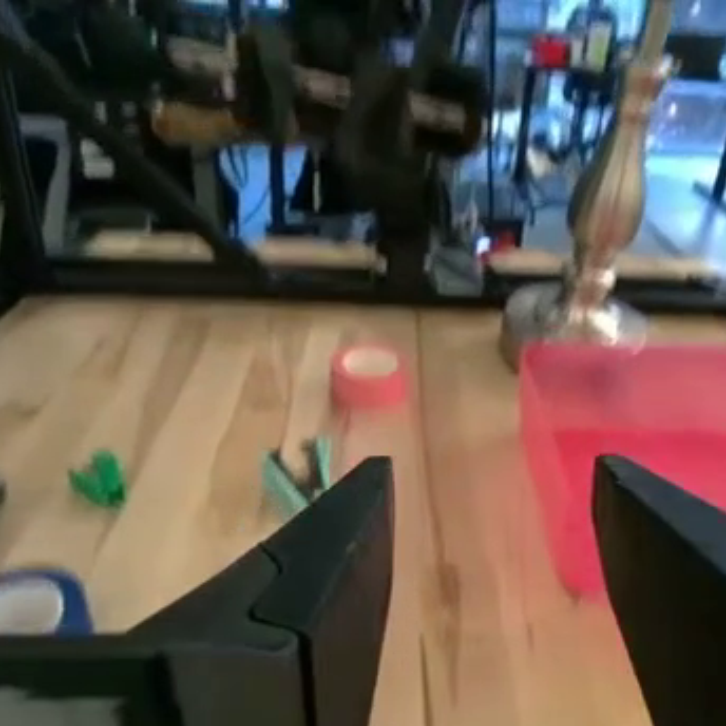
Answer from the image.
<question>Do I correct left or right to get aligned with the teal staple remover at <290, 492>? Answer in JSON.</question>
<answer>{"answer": "left"}</answer>
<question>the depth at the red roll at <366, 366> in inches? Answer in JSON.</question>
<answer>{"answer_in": 21.3}</answer>
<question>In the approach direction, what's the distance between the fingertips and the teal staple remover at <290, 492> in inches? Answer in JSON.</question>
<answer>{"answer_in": 10.6}</answer>
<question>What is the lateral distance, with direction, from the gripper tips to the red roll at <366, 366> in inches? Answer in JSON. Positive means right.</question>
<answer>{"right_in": -2.9}</answer>
